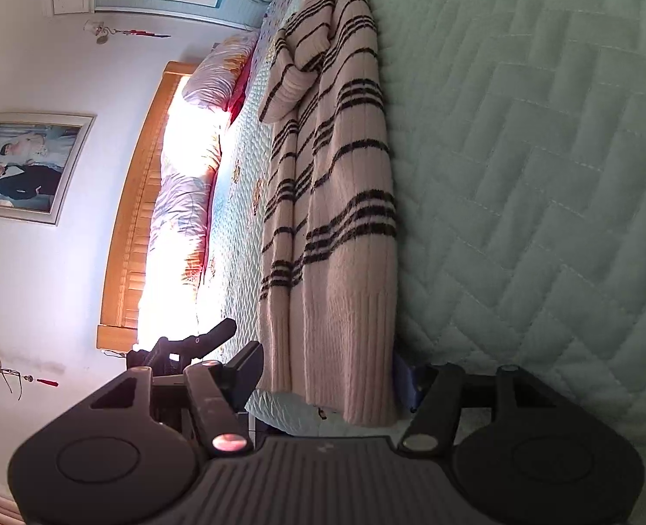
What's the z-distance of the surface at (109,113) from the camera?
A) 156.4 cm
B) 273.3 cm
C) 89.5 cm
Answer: A
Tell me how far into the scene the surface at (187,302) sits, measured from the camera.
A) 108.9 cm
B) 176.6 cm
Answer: A
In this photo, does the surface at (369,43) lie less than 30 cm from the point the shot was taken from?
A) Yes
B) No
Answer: A
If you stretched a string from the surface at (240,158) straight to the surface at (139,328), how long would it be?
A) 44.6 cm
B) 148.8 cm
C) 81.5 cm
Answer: C
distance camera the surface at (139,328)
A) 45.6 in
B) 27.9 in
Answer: A
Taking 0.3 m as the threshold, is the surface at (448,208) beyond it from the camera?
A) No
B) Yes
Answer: A
